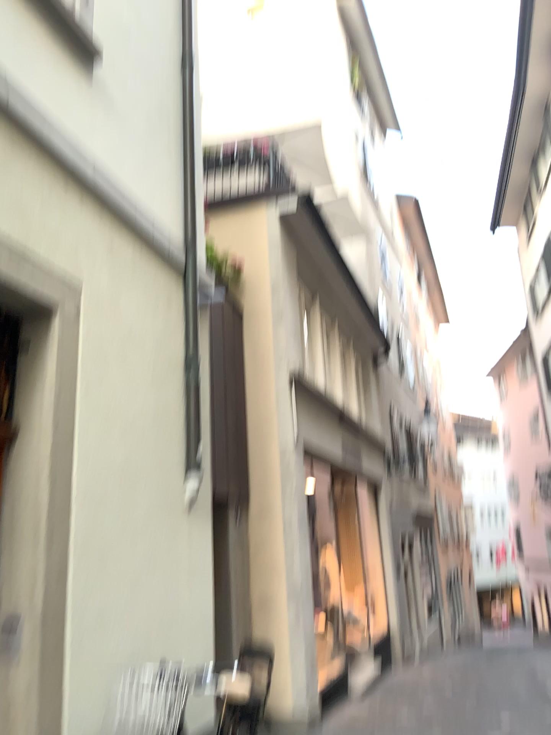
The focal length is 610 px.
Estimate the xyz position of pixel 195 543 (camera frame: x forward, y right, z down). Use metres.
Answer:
(4.36, -0.58, 1.25)

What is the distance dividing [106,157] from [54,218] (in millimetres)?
853

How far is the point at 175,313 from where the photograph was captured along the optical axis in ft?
15.2

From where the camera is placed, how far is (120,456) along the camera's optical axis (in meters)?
3.53

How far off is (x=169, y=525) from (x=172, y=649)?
74cm

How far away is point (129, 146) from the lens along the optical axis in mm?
4223

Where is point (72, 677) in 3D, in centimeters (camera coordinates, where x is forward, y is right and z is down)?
(282, -94, 143)

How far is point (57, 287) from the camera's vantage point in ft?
10.3

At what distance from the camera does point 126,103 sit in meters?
4.25

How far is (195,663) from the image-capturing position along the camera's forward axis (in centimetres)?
407

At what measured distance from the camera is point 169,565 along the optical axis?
3.92m

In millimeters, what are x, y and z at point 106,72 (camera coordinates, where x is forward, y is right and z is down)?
(4027, -1117, -1923)

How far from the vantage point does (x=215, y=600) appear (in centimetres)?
442

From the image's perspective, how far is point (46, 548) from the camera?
9.39ft

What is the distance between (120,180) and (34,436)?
1.86 metres

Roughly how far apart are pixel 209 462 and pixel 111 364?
139 centimetres

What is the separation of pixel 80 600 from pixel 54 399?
0.99 metres
